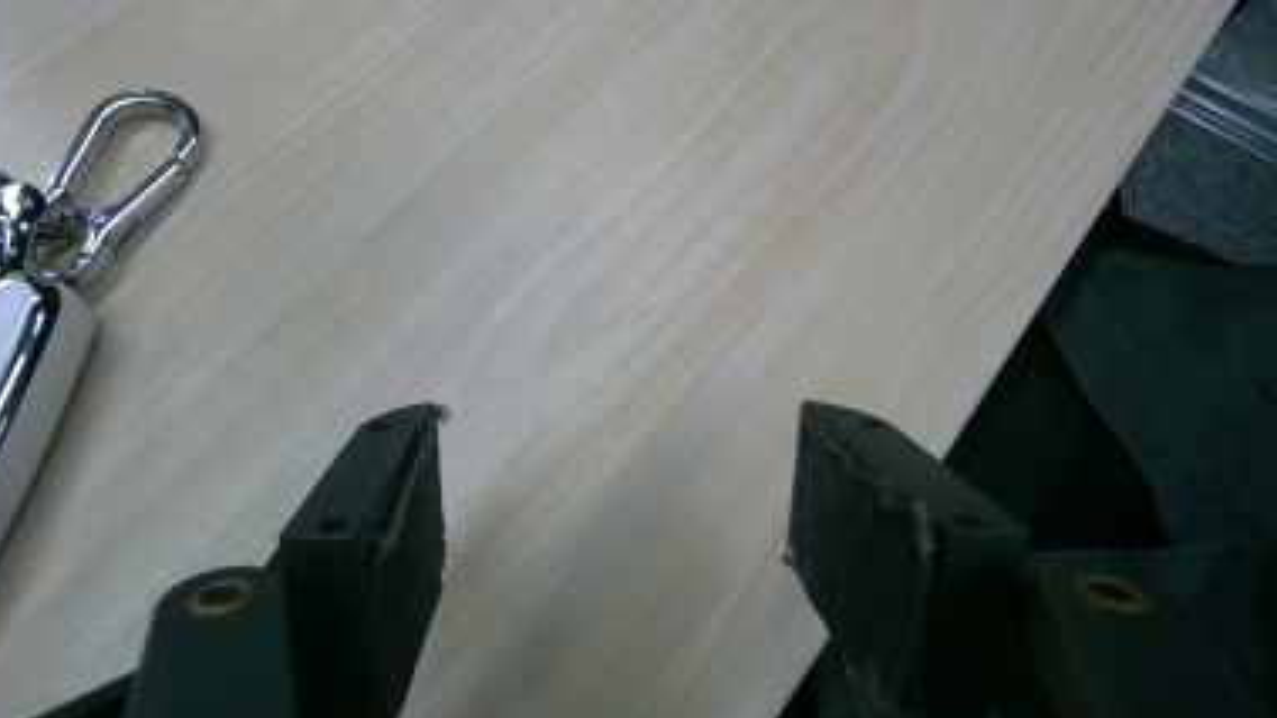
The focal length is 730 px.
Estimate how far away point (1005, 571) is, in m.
0.066
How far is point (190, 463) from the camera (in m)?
0.125
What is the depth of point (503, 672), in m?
0.115
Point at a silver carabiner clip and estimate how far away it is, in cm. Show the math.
Location: (89, 227)
Endpoints: (67, 149), (144, 220)
Size in pixels = √((144 − 67)² + (220 − 149)²) = 105 px
Actual size ≈ 2.1 cm
Distance from the camera = focal length × actual size ÷ size in pixels = 730 × 2.1 ÷ 105 = 14.6 cm
